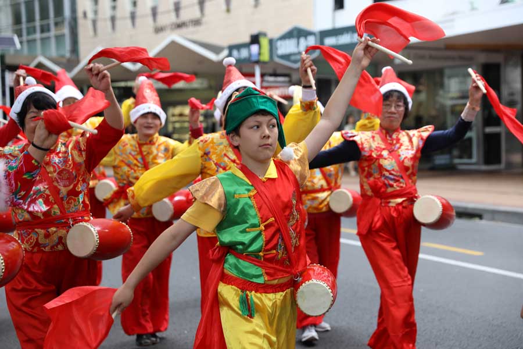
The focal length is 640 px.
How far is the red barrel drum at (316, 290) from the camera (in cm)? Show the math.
Edges: (316, 263), (316, 316)
Physical size ≈ 24.3 cm
Size in the image = 316 − 263 = 53 px
Depth = focal length × physical size / size in the image = 640 × 24.3 / 53 = 293.4 cm
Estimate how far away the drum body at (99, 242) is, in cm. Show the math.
Edges: (65, 239), (132, 239)
Physical size ≈ 40.1 cm
Size in the image = 132 − 65 = 67 px
Depth = focal length × physical size / size in the image = 640 × 40.1 / 67 = 383.0 cm
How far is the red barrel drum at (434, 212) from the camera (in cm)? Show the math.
Edges: (412, 212), (455, 212)
Physical size ≈ 29.6 cm
Size in the image = 455 − 412 = 43 px
Depth = focal length × physical size / size in the image = 640 × 29.6 / 43 = 440.6 cm
